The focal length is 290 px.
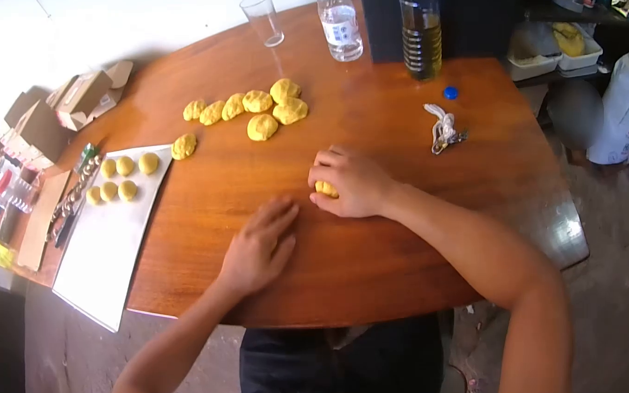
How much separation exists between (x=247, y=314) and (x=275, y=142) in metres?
0.32

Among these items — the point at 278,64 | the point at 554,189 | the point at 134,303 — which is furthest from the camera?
the point at 278,64

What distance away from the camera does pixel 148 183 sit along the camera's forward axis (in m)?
0.57

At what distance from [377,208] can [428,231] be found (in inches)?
3.05

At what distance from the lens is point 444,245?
344mm

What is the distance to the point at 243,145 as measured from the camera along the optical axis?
551 millimetres

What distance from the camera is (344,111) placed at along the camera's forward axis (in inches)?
20.64

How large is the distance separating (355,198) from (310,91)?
30.7 centimetres

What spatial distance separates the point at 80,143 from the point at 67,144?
108 millimetres

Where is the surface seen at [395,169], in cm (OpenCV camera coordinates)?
(12.4, -3.9, 42.2)

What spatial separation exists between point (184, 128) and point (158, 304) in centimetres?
44.2

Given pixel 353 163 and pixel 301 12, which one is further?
pixel 301 12

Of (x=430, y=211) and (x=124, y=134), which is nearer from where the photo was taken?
(x=430, y=211)

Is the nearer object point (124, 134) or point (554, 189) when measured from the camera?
point (554, 189)

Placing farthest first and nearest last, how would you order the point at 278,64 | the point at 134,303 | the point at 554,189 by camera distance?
the point at 278,64, the point at 134,303, the point at 554,189

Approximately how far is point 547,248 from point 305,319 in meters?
0.35

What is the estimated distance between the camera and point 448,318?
50.8 cm

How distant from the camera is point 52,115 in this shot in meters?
0.80

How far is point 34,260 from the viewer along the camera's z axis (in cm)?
54.9

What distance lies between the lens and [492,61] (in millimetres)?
509

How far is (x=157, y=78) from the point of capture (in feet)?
2.72

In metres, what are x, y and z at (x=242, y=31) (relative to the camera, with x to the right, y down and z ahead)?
(-0.229, -0.541, 0.805)

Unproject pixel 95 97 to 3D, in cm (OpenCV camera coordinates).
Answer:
(-75.7, -32.5, 73.0)
